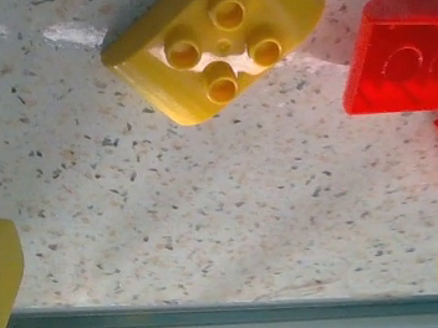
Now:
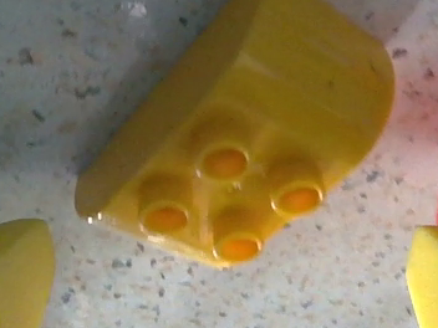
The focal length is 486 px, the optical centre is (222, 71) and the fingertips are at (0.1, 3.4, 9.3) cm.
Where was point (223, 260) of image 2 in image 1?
[205, 110]
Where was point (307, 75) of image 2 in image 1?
out of view
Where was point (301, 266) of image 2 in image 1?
[241, 163]
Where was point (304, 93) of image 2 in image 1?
out of view
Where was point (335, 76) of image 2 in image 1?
out of view
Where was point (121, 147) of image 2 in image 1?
[143, 24]
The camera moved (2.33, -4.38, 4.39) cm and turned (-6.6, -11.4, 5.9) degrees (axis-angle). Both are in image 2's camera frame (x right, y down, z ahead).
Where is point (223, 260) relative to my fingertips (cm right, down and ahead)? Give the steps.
In image 1: (205, 110)
Lens distortion: small
Corrected for the turn = (205, 110) rotated by (6.6, 11.4, -5.9) degrees = (304, 51)
Parallax in y = 51 − 260 = -209 px
Pixels from centre = 51 − 71 = -20 px
Depth = (focal length × move down − pixels from centre × move ahead) / parallax = (486 × (-4.38) − (-20) × 4.39) / (-209) = (-2128.68 − (-87.8)) / (-209) = -2040.88 / (-209) = 9.8 cm
Right of the camera = (x − centre x) × depth / focal length = (223 − 222) × 9.8 / 486 = 0.0 cm
Down from the camera = (y − centre y) × depth / focal length = (260 − 71) × 9.8 / 486 = 3.8 cm
Offset = (right, down, depth) − fingertips = (0.0, 3.8, 9.8) − (0.1, 3.4, 9.3) = (-0.1, 0.4, 0.5) cm
Between the fingers? yes
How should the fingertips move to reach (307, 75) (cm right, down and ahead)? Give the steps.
In image 1: out of view, so can't triangulate
Depth ≈ 7.7 cm
Right of the camera = (x − centre x) × depth / focal length = (307 − 222) × 7.7 / 486 = 1.3 cm
Down from the camera = (y − centre y) × depth / focal length = (75 − 71) × 7.7 / 486 = 0.1 cm
Offset = (right, down, depth) − fingertips = (1.3, 0.1, 7.7) − (0.1, 3.4, 9.3) = (1.2, -3.3, -1.6) cm
Between the fingers? no
